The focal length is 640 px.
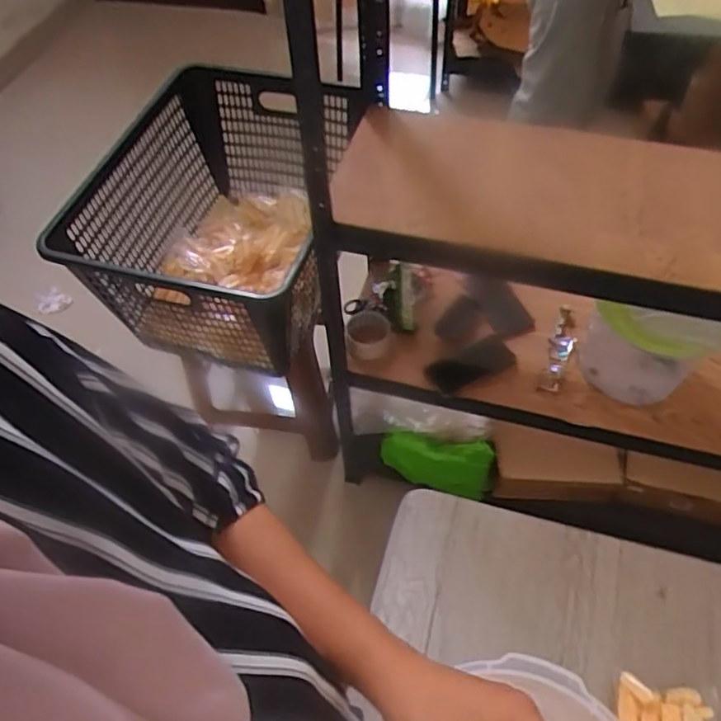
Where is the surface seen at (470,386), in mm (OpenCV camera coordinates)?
(202, 48, 1171)

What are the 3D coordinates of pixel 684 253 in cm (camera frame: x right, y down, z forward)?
(42.9, -14.1, 84.3)

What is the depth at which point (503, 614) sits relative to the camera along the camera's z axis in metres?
0.670

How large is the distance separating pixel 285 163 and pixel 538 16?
87.4 centimetres

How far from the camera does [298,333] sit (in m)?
1.198

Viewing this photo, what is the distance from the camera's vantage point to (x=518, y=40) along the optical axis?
2363 mm

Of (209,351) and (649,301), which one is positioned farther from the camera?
(209,351)

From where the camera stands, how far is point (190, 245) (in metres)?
1.252

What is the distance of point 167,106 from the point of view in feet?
4.073

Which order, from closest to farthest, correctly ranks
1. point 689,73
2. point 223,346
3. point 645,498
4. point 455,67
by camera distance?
point 223,346
point 645,498
point 689,73
point 455,67

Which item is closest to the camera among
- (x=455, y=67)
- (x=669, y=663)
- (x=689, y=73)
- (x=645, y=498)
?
(x=669, y=663)

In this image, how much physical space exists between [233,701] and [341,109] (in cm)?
115.9

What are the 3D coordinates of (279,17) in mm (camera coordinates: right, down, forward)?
(-320, -1352, 2512)

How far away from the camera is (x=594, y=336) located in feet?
3.910

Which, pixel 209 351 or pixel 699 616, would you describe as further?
pixel 209 351

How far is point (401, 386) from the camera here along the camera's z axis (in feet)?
3.850

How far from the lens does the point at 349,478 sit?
5.061ft

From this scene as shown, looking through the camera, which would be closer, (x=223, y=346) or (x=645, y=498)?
(x=223, y=346)

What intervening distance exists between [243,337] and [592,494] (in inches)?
32.67

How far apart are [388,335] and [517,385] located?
10.04 inches

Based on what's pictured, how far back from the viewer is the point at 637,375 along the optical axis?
1.140m

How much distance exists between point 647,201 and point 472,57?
1814 mm

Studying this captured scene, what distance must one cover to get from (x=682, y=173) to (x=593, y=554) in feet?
1.831
